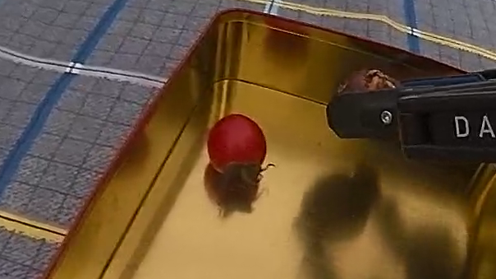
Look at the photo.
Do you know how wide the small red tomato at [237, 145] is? Approximately 0.027m
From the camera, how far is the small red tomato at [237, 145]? Approximately 0.221m
